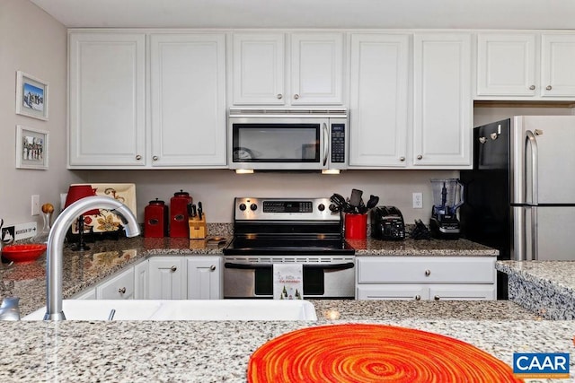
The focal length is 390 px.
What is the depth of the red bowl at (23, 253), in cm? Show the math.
Endpoints: (1, 253), (45, 251)
Real span ≈ 21.1 cm
Span in pixels = √((45 - 1)² + (253 - 251)²) = 44 px
Depth = focal length × real span / span in pixels = 390 × 21.1 / 44 = 187.0 cm
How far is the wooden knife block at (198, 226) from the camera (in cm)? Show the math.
Endpoints: (197, 216), (197, 239)
Real span ≈ 16.5 cm
Span in pixels = 239 - 216 = 23 px
Depth = focal length × real span / span in pixels = 390 × 16.5 / 23 = 279.8 cm
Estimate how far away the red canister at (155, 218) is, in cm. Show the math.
Endpoints: (156, 198), (155, 238)
Real span ≈ 28.9 cm
Span in pixels = √((156 - 155)² + (238 - 198)²) = 40 px
Depth = focal length × real span / span in pixels = 390 × 28.9 / 40 = 281.8 cm
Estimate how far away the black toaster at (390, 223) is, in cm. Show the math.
Endpoints: (370, 223), (404, 223)
Real span ≈ 24.4 cm
Span in pixels = 404 - 370 = 34 px
Depth = focal length × real span / span in pixels = 390 × 24.4 / 34 = 279.9 cm
